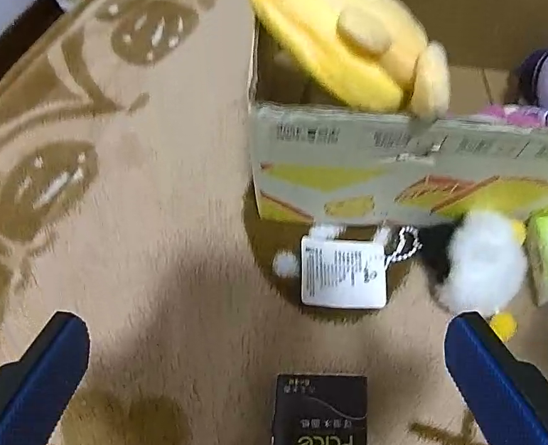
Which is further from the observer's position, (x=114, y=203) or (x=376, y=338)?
(x=114, y=203)

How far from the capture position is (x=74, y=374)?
97 millimetres

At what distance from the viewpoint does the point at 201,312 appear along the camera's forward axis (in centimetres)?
23.8

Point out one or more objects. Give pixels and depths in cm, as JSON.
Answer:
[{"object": "yellow plush", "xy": [345, 41], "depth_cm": 13.9}, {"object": "black tissue pack", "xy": [320, 436], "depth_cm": 19.0}, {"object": "cardboard box", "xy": [459, 169], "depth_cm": 19.2}, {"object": "white fluffy chick", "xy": [484, 272], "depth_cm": 20.4}]

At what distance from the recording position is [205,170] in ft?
0.93

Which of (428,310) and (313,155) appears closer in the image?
(313,155)

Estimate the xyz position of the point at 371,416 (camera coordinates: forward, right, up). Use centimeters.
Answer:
(21.2, 5.1, -10.3)

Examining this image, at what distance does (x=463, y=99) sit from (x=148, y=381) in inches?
11.16

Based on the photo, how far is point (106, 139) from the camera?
302 mm

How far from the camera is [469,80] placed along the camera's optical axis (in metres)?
0.30

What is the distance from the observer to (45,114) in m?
0.32

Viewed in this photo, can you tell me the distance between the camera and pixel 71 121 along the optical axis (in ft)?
1.04

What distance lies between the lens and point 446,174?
19.7 cm

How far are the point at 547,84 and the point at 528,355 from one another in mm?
165

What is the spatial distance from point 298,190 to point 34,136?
0.758ft

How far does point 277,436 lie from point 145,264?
0.12 metres

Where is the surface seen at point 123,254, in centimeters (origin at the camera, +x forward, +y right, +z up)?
(25.4, -9.1, -2.0)

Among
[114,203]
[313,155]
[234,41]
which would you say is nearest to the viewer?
[313,155]
